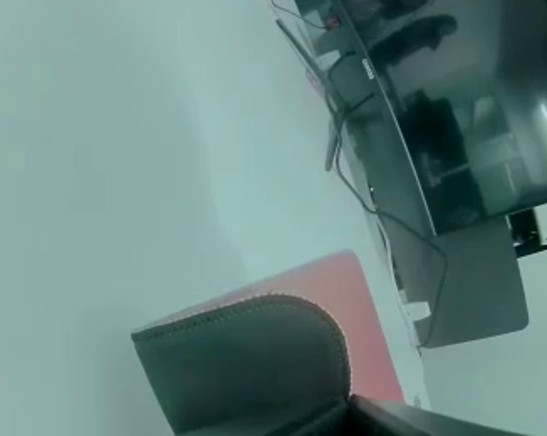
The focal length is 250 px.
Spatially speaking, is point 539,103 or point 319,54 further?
point 319,54

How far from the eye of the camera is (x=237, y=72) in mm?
289

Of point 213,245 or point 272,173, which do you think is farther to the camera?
point 272,173

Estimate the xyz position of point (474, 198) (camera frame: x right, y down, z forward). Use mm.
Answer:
(286, -42, 305)

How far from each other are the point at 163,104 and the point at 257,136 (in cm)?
10.5

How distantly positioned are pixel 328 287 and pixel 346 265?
0.067 meters

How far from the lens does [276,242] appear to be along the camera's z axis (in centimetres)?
23.1

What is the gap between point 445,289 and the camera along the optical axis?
41.4 centimetres

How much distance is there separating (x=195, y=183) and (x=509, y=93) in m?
0.437

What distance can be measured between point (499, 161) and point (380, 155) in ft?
0.834

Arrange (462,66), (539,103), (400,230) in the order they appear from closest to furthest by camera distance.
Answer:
(539,103) → (462,66) → (400,230)

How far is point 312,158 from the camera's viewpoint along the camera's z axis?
366 mm

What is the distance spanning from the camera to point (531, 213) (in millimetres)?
513

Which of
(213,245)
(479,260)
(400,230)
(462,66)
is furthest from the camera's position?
(400,230)

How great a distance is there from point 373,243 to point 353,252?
4.76 inches

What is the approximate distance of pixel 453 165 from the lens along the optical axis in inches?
12.86

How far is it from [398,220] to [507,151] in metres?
0.250

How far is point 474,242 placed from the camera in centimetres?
39.0

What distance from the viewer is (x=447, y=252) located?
0.419 m

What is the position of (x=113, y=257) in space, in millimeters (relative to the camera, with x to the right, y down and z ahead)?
(-81, 16, 125)

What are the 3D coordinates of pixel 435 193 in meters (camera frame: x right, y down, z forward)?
(0.240, -0.047, 0.342)

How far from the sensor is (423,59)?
1.182 ft

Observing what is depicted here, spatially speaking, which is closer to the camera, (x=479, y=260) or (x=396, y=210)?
(x=479, y=260)
